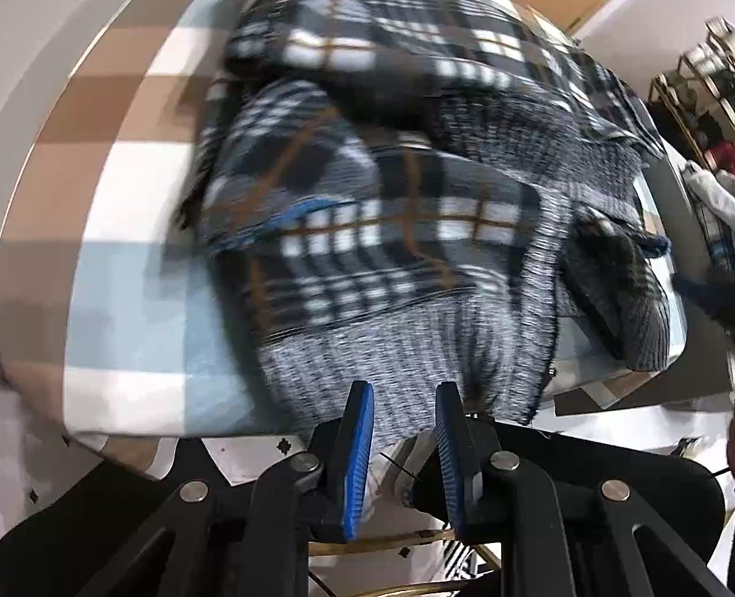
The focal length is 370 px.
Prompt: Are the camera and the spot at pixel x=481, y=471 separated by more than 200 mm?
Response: no

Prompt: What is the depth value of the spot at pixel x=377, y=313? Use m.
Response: roughly 0.151 m

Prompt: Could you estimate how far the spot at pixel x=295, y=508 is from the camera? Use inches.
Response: roughly 2.5 in

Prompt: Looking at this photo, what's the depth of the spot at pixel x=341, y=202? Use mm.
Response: roughly 155 mm

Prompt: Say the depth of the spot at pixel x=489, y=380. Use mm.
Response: roughly 164 mm

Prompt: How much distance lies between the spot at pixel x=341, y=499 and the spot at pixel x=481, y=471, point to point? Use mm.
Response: roughly 31 mm

